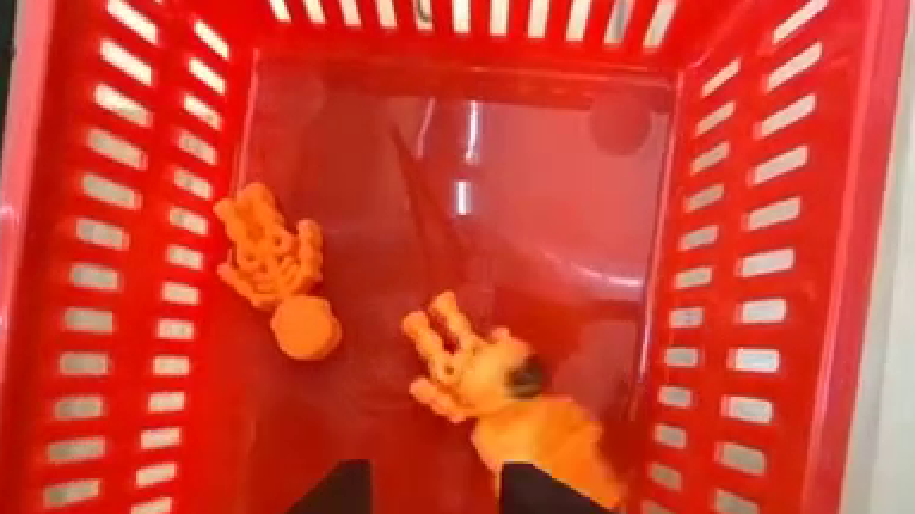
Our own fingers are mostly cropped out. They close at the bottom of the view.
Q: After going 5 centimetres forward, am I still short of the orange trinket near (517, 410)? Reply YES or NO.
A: NO.
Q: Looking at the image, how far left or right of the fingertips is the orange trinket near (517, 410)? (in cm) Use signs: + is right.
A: 1.7
